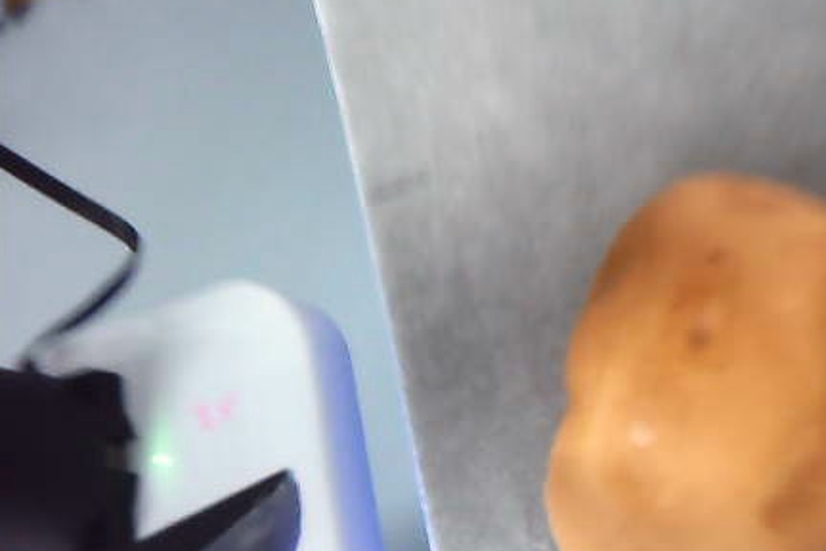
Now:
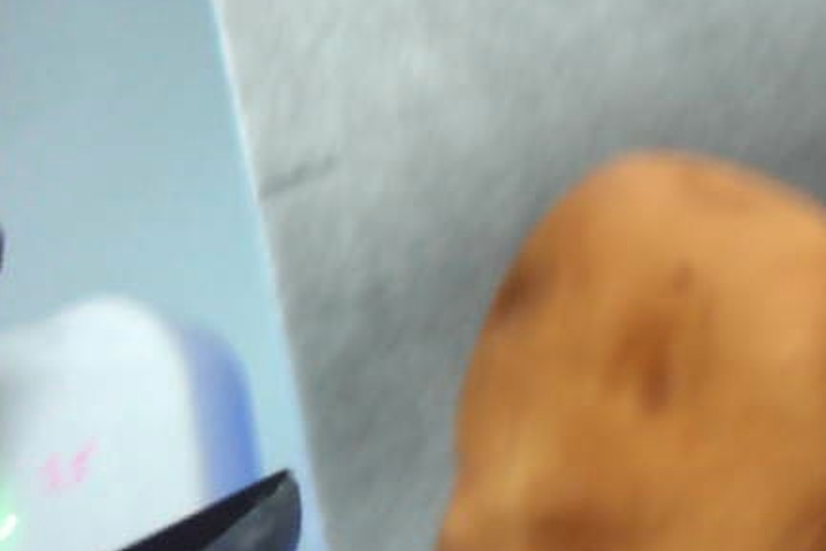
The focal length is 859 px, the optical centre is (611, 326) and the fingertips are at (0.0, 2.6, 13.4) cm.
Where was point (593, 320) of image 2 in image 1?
[655, 290]
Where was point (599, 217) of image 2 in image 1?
[664, 220]
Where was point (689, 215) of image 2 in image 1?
[728, 215]
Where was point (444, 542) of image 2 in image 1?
[554, 450]
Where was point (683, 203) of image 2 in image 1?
[725, 208]
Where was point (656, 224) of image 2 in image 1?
[704, 222]
